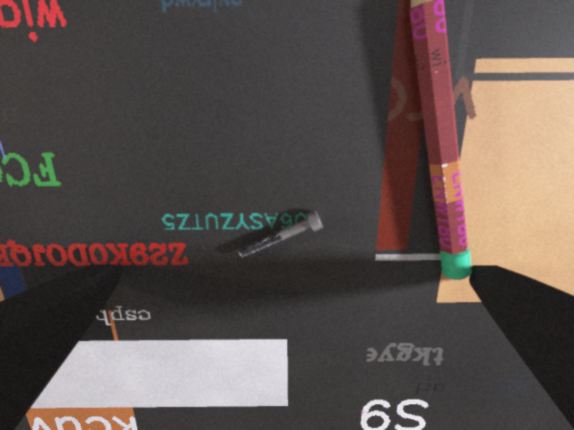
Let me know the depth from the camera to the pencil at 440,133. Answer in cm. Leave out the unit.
8.8
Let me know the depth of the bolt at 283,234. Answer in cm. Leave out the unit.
10.1
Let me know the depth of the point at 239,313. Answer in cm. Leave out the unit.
11.6
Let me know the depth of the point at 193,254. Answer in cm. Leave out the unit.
10.8
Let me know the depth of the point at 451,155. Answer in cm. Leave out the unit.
9.0
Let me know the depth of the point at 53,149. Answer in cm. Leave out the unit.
9.7
